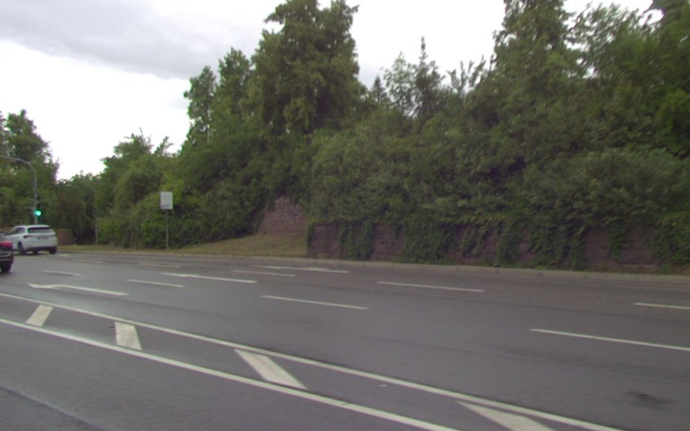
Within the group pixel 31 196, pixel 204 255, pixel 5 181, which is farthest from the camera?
pixel 5 181

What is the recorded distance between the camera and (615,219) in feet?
48.7

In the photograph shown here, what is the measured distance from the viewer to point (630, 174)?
14.9m

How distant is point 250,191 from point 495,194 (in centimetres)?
1635

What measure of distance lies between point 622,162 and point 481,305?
21.4ft

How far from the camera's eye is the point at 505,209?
17814 millimetres

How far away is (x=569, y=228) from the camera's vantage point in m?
15.7

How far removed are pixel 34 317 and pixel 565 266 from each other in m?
11.7

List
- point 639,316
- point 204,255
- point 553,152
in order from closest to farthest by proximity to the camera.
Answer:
1. point 639,316
2. point 553,152
3. point 204,255

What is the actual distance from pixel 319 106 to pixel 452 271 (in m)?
16.4

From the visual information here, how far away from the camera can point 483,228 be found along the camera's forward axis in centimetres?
1756

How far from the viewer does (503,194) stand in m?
18.4

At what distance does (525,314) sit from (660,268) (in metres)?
5.48

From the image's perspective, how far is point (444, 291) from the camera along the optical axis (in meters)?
13.9

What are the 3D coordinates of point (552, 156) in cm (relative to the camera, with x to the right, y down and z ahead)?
(559, -154, 1699)

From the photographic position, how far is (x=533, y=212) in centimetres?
1657

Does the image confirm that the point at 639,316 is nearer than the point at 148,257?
Yes

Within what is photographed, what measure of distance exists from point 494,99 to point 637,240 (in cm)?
678

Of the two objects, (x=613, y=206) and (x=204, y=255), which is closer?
(x=613, y=206)

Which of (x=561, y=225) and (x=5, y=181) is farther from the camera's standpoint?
(x=5, y=181)

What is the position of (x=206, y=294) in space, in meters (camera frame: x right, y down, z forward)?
(-3.09, 1.71, 14.47)

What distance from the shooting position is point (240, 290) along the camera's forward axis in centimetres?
1527

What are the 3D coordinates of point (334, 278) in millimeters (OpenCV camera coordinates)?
(-278, 1702, 17618)
